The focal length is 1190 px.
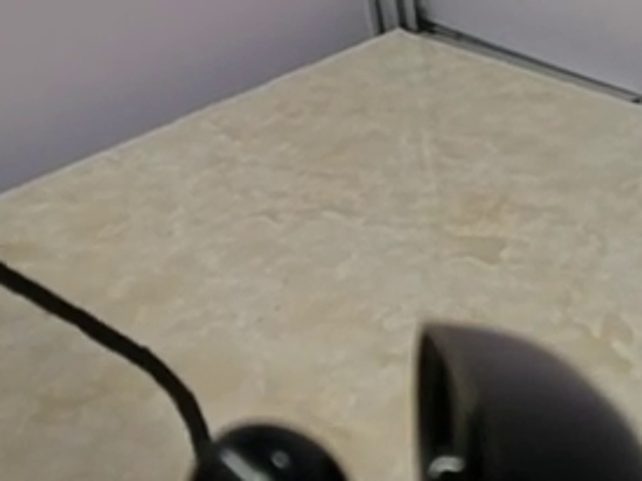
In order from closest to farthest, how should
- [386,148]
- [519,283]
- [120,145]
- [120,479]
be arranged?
[120,479] → [519,283] → [386,148] → [120,145]

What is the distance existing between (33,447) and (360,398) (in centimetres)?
16.4

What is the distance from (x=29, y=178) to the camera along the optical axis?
0.923m

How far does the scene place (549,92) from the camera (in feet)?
2.764

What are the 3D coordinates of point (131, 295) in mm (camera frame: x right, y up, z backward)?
(-111, -33, -698)

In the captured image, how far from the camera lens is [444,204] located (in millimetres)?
730

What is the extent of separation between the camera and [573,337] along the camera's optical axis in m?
0.588

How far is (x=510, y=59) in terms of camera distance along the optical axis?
3.092 ft

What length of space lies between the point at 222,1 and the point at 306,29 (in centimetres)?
9.1

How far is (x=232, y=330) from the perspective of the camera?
0.647 metres

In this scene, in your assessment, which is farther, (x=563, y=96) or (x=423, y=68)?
(x=423, y=68)

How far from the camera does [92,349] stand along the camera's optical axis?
2.150ft

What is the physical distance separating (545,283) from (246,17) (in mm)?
451

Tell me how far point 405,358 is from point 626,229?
158mm

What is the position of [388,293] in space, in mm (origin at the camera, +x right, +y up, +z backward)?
(37, -29, -653)

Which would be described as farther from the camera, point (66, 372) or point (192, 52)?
point (192, 52)

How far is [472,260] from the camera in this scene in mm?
667

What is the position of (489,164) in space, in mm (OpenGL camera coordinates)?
(108, 48, -764)

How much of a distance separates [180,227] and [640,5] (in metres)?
0.356

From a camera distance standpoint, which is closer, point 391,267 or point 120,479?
point 120,479

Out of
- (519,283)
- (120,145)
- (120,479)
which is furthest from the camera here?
(120,145)

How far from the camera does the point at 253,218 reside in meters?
0.756

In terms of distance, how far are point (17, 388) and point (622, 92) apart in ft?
1.581
